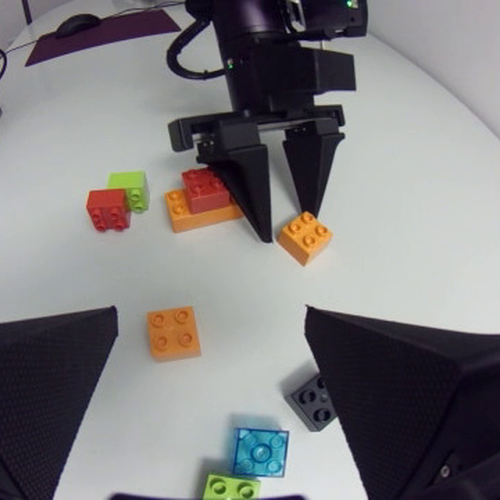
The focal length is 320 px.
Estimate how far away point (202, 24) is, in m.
0.223
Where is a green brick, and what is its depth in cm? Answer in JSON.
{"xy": [225, 486], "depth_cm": 13.8}
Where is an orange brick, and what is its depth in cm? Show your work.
Position in the image: (170, 324)
Edge pixels: (148, 337), (196, 330)
Span in the image = √((196 - 148)² + (337 - 330)²) = 49 px
Real span ≈ 3.2 cm
Depth = focal length · real span / span in the image = 320 · 3.2 / 49 = 20.9 cm
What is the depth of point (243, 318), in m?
0.223
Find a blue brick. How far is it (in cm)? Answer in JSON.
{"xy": [260, 452], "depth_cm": 15.2}
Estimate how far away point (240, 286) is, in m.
0.238
